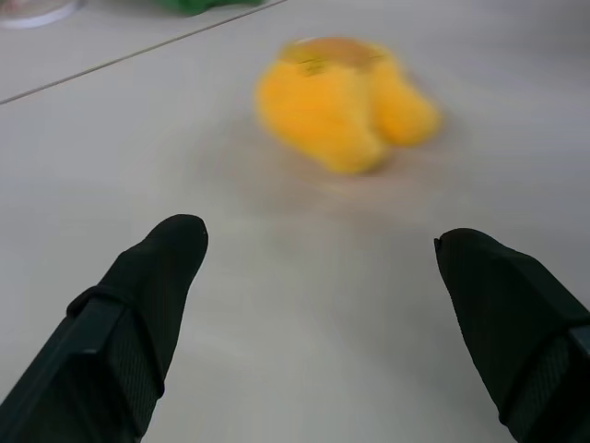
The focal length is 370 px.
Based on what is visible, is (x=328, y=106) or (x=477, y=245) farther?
(x=328, y=106)

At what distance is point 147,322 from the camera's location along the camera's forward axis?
0.218 feet

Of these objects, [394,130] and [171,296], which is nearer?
[171,296]

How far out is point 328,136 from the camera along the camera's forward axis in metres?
0.201

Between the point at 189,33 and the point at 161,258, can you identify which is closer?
the point at 161,258

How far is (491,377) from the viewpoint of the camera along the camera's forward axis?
0.076 meters

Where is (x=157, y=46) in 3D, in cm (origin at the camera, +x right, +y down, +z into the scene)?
(-13.8, -17.7, 36.1)

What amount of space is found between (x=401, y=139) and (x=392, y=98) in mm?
25

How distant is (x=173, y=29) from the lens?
378mm

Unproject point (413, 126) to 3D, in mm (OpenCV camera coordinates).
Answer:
(69, -55, 209)

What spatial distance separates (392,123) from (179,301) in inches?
6.56

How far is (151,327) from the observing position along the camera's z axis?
0.068 m

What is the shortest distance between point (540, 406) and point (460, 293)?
32 mm

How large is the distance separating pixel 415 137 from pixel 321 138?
0.187 ft

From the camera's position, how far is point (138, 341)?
0.065m

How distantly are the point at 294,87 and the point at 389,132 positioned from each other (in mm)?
61

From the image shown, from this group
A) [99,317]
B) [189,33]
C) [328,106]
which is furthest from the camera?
[189,33]

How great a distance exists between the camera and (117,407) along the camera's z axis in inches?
2.43

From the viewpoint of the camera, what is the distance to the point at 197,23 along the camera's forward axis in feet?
1.243

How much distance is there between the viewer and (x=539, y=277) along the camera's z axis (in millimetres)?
70

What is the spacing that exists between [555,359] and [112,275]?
3.19 inches

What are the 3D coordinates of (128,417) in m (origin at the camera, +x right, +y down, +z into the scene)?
(-0.029, 0.035, 0.064)

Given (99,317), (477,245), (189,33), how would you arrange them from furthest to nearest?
(189,33) > (477,245) > (99,317)
